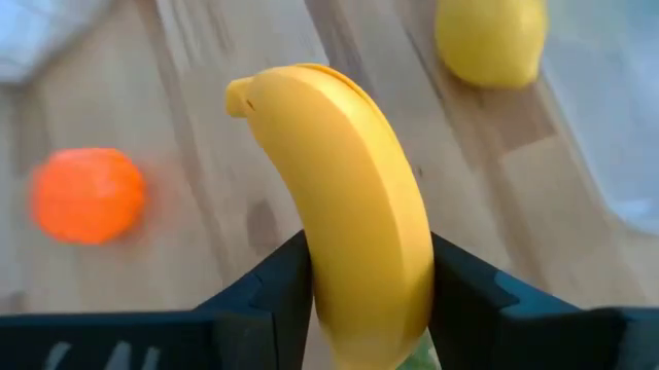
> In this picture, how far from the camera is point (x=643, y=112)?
15.6 centimetres.
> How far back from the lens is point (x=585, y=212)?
Its depth is about 15.4 centimetres.
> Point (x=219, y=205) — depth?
About 18.8 centimetres.
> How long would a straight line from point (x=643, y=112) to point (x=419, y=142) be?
Best guess: 10.4 centimetres.
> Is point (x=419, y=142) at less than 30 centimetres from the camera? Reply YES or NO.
YES.
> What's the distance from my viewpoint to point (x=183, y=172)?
About 19.5 centimetres.
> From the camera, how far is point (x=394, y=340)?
Depth: 8.4 centimetres.
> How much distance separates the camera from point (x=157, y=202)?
It's 19.5 centimetres away.
